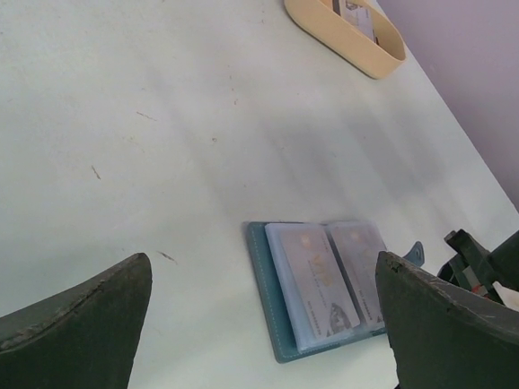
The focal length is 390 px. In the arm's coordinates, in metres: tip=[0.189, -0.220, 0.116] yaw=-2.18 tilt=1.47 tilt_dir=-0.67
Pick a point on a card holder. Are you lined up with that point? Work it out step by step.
Card holder: at (287, 353)
Where the gripper would land if lowered vertically: (161, 331)
Gap right in the picture ≈ 0.088 m
Gap up in the picture ≈ -0.002 m
Picture right, in the arm's axes = (cos(yaw), sin(yaw)) = (cos(-2.18), sin(-2.18)) = (-0.572, -0.820)
Picture up, in the arm's axes = (-sin(yaw), cos(yaw)) = (0.820, -0.572)
Move = gap right · picture right + gap up · picture up = 0.088 · (-0.572, -0.820) + (-0.002) · (0.820, -0.572) = (-0.052, -0.071) m
Target = tip + move = (0.189, -0.220) + (-0.052, -0.071) = (0.137, -0.291) m
Length of the move = √((-0.052)² + (-0.071)²) = 0.088 m
Lined up (within 0.02 m)? 0.088 ≥ 0.02, so no
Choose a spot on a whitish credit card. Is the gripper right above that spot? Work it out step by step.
Whitish credit card: at (327, 300)
Where the gripper would land if lowered vertically: (161, 331)
Gap right in the picture ≈ 0.120 m
Gap up in the picture ≈ 0.039 m
Picture right, in the arm's axes = (cos(yaw), sin(yaw)) = (cos(-2.18), sin(-2.18)) = (-0.572, -0.820)
Picture up, in the arm's axes = (-sin(yaw), cos(yaw)) = (0.820, -0.572)
Move = gap right · picture right + gap up · picture up = 0.120 · (-0.572, -0.820) + 0.039 · (0.820, -0.572) = (-0.037, -0.121) m
Target = tip + move = (0.189, -0.220) + (-0.037, -0.121) = (0.152, -0.341) m
Length of the move = √((-0.037)² + (-0.121)²) = 0.127 m
Lined up (within 0.02 m)? 0.127 ≥ 0.02, so no
